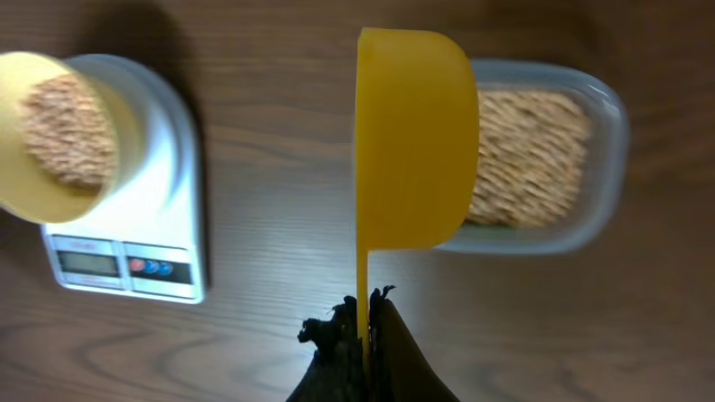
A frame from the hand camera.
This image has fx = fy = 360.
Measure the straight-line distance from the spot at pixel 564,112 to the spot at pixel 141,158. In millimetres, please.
approx. 311 millimetres
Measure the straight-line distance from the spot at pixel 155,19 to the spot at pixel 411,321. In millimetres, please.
approx. 347 millimetres
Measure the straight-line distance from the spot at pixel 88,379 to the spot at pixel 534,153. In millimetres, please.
approx. 504 millimetres
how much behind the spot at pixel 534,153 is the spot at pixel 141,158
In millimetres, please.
approx. 41 millimetres
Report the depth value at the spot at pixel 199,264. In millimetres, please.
approx. 331 millimetres
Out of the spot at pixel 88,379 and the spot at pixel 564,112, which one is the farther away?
the spot at pixel 88,379
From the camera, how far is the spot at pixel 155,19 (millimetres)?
approx. 301 millimetres
